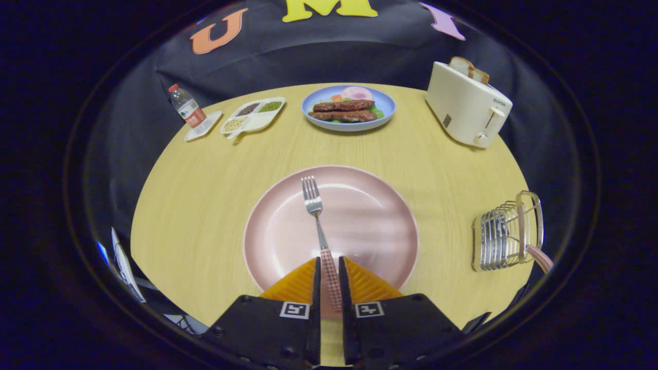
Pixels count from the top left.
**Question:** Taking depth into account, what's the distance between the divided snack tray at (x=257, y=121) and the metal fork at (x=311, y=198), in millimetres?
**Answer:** 268

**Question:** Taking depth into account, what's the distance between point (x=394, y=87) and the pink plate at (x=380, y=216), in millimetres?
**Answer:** 494

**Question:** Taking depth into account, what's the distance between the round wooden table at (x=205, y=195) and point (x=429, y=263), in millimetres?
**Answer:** 398

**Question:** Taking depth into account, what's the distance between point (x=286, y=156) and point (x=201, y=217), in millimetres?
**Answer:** 209

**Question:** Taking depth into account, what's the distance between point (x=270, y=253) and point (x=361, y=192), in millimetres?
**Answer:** 150

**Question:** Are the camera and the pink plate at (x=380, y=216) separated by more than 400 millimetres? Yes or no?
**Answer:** no

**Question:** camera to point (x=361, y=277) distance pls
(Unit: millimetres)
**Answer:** 106

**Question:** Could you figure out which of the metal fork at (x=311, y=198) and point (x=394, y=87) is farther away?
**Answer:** point (x=394, y=87)

